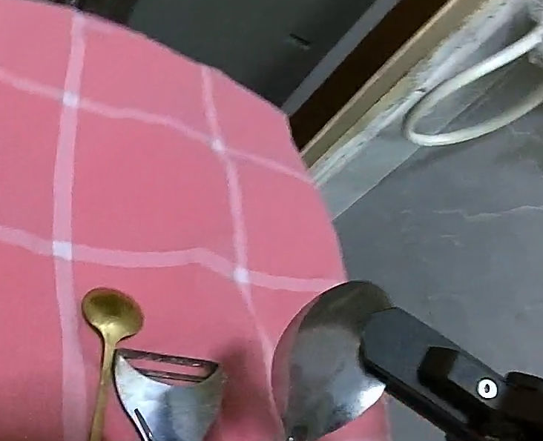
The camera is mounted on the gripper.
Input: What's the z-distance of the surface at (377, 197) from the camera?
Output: around 897 millimetres
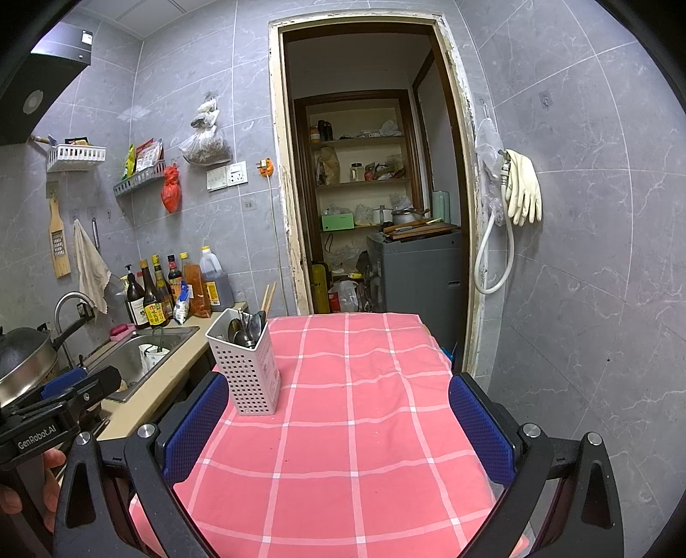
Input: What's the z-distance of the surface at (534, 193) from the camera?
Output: around 577 millimetres
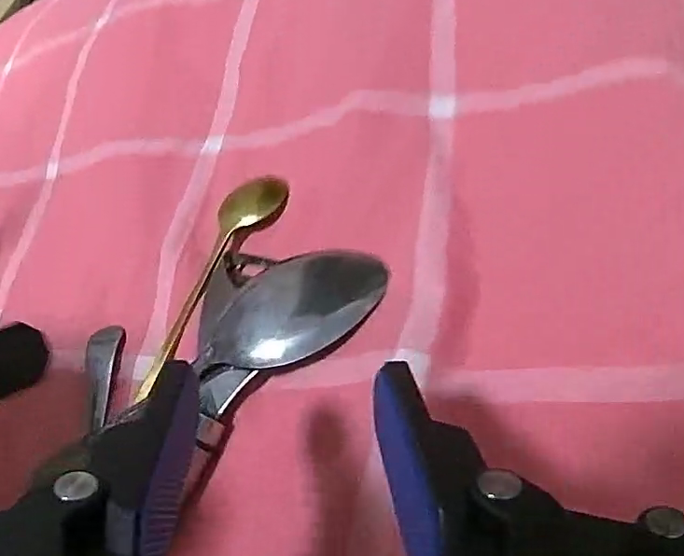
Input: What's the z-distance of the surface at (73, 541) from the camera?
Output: around 69 millimetres
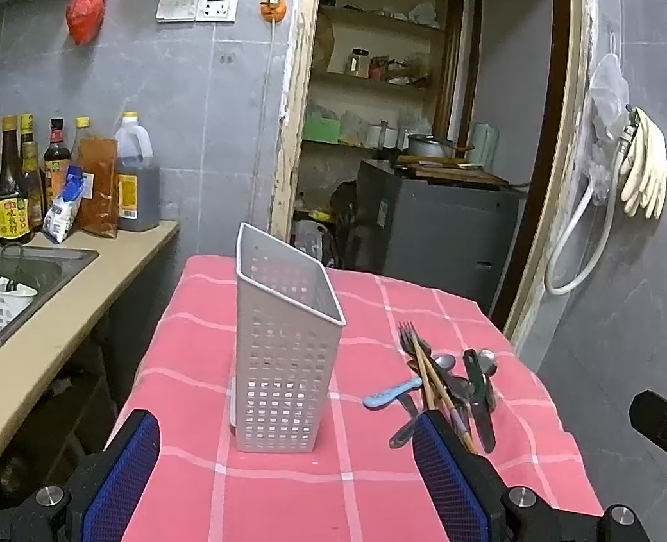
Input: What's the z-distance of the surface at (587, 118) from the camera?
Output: around 799 millimetres
